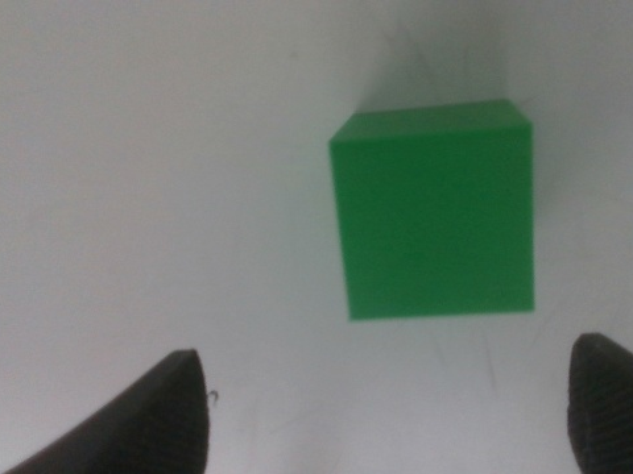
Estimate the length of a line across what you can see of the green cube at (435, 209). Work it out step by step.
Physical size ≈ 4.7 cm
Endpoints: (338, 214), (533, 204)
Size in the image = sqrt((533 - 338)^2 + (214 - 204)^2) = 195 px
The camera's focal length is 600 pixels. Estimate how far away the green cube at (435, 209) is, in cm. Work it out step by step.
Distance = focal length * physical size / size in the image = 600 * 4.7 / 195 = 14.5 cm
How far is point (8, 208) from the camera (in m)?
0.204
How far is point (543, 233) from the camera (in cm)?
19.4
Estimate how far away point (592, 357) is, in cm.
10.7
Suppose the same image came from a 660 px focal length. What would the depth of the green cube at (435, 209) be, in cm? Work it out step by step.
Distance = focal length * physical size / size in the image = 660 * 4.7 / 195 = 15.9 cm
